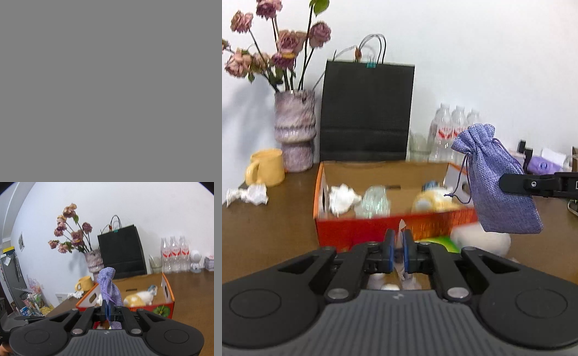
In this image, the depth of the box @ (167,289) is roughly 0.304 m.
The photo places pixel (29,251) at a depth of 1.283 m.
From the look of it, pixel (94,225) is 0.673 m from the camera.
Going straight from the yellow-white plush @ (137,298) to the box @ (167,289) covers 0.117 m.
